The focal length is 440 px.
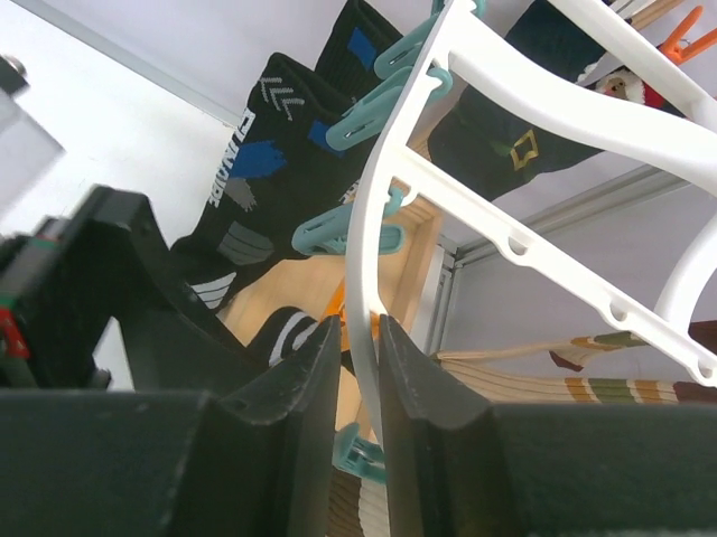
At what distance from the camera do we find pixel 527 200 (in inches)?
26.59

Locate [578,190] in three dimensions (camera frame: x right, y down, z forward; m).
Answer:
(0.319, -0.123, 0.633)

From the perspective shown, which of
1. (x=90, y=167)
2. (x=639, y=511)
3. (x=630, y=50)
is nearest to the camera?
(x=639, y=511)

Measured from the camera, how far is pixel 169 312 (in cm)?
17.7

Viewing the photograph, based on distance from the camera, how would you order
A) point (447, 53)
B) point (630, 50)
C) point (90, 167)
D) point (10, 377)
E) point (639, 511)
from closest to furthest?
point (639, 511) < point (10, 377) < point (447, 53) < point (630, 50) < point (90, 167)

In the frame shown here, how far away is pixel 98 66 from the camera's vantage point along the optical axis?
557 mm

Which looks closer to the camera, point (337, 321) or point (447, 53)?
point (337, 321)

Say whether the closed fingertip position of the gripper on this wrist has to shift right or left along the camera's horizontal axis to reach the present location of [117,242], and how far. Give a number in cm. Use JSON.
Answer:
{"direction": "left", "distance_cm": 8.4}

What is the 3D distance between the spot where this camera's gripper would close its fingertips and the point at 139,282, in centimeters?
8.6

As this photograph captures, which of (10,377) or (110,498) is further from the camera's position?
(10,377)

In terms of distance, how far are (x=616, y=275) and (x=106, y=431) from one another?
2.000 feet

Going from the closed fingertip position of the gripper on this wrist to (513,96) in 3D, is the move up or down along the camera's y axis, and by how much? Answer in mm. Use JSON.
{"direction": "up", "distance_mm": 102}

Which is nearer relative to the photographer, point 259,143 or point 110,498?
point 110,498

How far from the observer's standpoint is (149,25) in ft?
1.720

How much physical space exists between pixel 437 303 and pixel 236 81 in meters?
0.464

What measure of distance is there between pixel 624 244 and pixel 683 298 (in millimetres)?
376

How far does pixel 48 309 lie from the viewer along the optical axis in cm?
12.9

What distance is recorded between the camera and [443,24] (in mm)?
191

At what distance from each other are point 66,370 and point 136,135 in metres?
0.500

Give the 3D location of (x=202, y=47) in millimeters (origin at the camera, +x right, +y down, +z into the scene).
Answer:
(-194, -280, 533)

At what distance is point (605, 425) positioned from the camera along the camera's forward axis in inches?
1.29

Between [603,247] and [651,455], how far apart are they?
63.0cm

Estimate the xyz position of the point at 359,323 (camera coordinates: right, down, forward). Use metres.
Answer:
(0.000, 0.016, 0.145)

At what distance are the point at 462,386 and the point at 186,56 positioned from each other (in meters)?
0.604

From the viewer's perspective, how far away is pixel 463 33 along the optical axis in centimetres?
20.0

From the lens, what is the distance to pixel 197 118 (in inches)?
23.91

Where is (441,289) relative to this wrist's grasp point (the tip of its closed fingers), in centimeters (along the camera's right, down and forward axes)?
(14.7, 0.8, 62.6)
